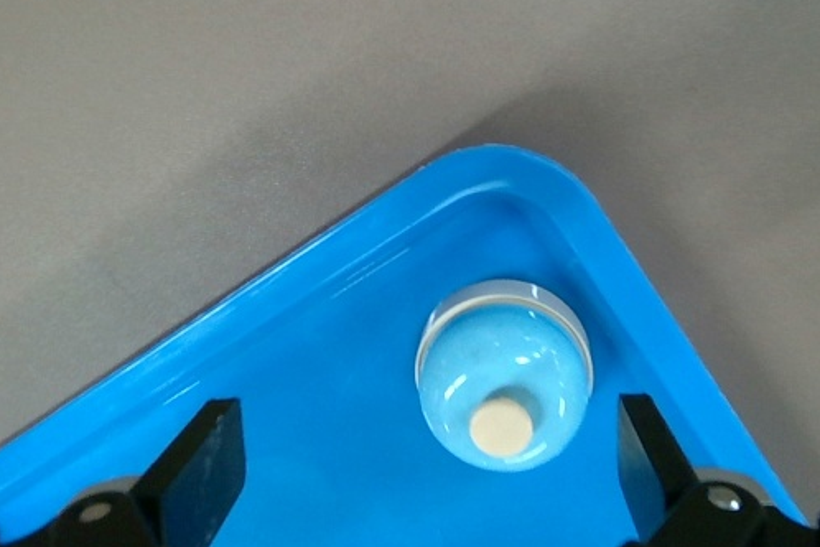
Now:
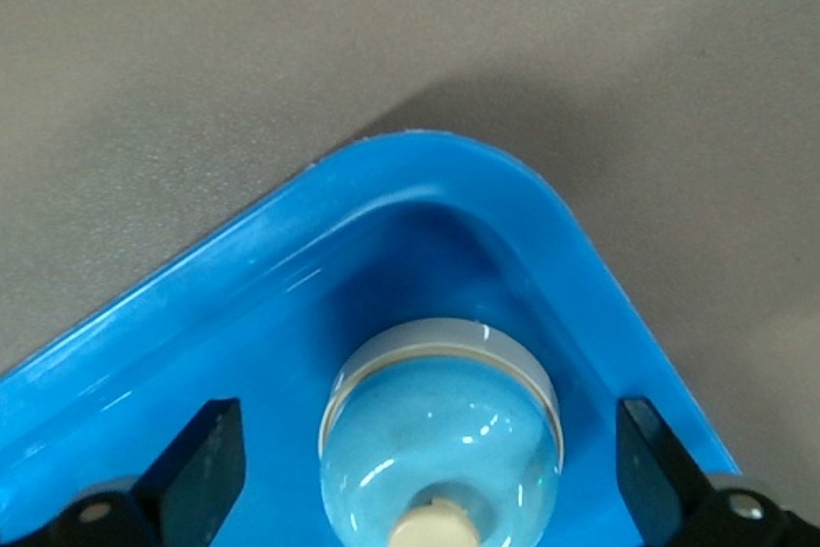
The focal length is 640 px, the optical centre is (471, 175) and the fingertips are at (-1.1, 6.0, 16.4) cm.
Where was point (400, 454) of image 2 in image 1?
[476, 369]
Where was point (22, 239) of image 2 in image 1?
[206, 220]
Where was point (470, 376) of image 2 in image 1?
[524, 318]
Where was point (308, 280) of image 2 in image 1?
[409, 251]
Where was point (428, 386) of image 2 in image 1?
[495, 324]
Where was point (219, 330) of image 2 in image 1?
[342, 287]
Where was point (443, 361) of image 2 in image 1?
[505, 308]
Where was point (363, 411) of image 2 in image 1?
[448, 342]
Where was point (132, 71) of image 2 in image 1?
[289, 103]
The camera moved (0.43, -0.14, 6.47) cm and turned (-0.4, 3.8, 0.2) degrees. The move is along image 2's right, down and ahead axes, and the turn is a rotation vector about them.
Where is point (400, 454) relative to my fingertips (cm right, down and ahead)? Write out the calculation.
Match in image 1: (476, 369)
Lens distortion: small
Corrected for the turn = (476, 369) rotated by (0.4, -3.8, -0.2) degrees = (434, 365)
Parallax in y = 365 - 454 = -89 px
Pixels from centre = 365 - 175 = 190 px
Depth = (focal length * move down - pixels from centre * move ahead) / parallax = (640 * (-0.14) - 190 * 6.47) / (-89) = (-89.6 - 1229.3) / (-89) = -1318.9 / (-89) = 14.8 cm
Right of the camera = (x - centre x) * depth / focal length = (400 - 471) * 14.8 / 640 = -1.6 cm
Down from the camera = (y - centre y) * depth / focal length = (454 - 175) * 14.8 / 640 = 6.5 cm
From the fingertips = (right, down, depth) - fingertips = (-1.6, 6.5, 14.8) - (-1.1, 6.0, 16.4) = (-0.5, 0.5, -1.6) cm
Between the fingers? yes
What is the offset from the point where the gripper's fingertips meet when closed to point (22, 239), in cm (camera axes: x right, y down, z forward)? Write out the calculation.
Match in image 1: (206, 220)
Lens distortion: small
Corrected for the turn = (206, 220) rotated by (0.4, -3.8, -0.2) degrees = (155, 218)
Parallax in x = 155 - 22 = 133 px
Pixels from centre = 155 - 471 = -316 px
Depth = (focal length * move right - pixels from centre * move ahead) / parallax = (640 * 0.43 - (-316) * 6.47) / 133 = (275.2 - (-2044.52)) / 133 = 2319.72 / 133 = 17.4 cm
Right of the camera ≈ -12.4 cm
Down from the camera ≈ 1.8 cm
From the fingertips = (right, down, depth) - fingertips = (-12.4, 1.8, 17.4) - (-1.1, 6.0, 16.4) = (-11.3, -4.2, 1.0) cm
Between the fingers? no
